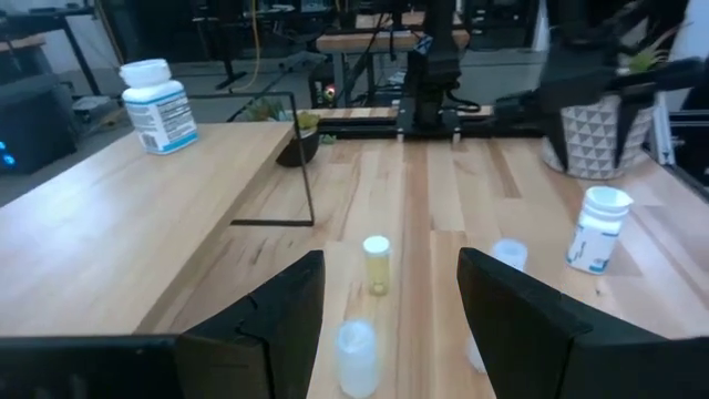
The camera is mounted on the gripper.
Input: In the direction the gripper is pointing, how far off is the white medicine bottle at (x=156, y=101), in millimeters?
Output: around 250 mm
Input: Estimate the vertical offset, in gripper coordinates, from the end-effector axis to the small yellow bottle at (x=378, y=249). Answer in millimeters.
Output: 105 mm down
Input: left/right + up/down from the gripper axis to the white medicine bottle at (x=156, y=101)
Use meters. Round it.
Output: 0.20 m to the left, 0.03 m up
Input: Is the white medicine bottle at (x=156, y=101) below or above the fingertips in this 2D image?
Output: above
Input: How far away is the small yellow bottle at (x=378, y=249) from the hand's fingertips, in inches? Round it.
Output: around 9 in
